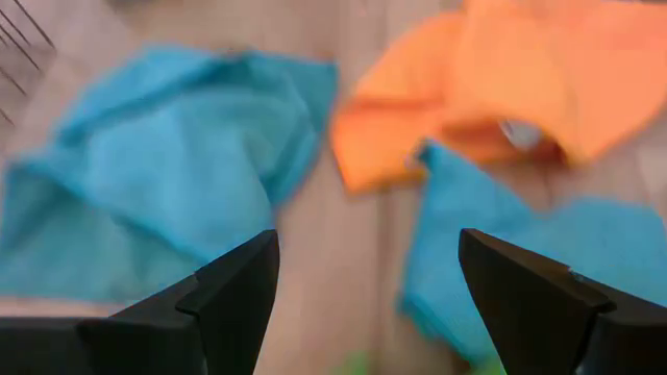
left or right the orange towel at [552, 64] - Right.
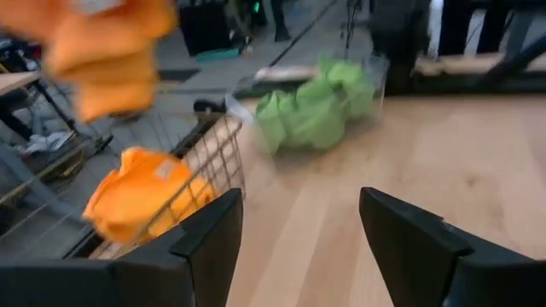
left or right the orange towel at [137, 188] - Left.
